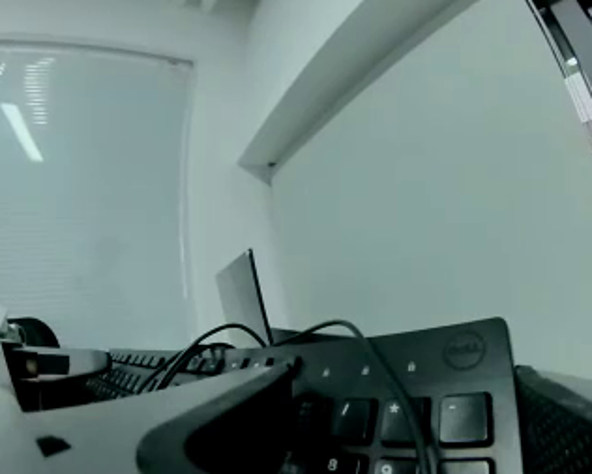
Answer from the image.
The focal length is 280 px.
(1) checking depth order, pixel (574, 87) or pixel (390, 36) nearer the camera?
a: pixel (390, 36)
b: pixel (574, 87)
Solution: b
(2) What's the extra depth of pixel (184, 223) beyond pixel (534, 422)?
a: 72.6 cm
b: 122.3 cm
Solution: b
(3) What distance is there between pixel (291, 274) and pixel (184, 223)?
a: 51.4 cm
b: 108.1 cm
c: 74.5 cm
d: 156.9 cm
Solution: a
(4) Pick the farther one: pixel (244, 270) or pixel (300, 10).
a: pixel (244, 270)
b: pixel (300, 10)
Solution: b
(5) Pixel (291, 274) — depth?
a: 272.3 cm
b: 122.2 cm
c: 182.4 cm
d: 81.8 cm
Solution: b
